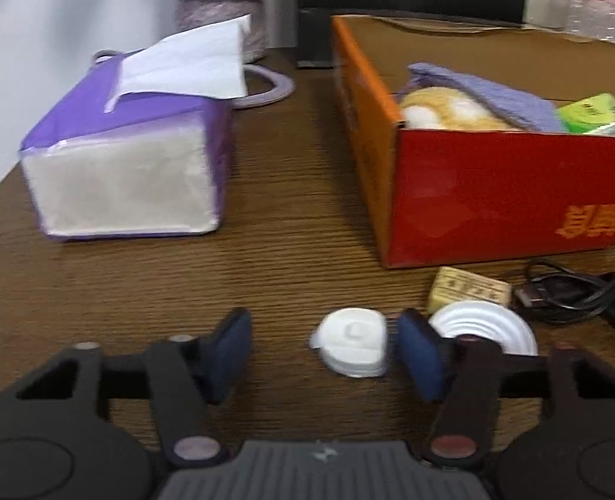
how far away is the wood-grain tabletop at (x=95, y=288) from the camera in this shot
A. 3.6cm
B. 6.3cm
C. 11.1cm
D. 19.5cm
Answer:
D
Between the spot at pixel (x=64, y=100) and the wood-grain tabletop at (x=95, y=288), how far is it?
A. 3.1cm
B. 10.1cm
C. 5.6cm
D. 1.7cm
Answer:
B
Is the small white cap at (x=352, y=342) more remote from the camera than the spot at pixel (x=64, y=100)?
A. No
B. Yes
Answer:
A
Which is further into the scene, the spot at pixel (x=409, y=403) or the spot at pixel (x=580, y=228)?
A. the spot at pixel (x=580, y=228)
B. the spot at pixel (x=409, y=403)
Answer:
A
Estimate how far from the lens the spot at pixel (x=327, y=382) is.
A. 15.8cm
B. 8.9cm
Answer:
A
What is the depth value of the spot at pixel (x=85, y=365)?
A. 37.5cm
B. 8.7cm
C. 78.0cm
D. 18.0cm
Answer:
B
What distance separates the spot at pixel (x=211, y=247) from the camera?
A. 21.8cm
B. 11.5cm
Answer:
A
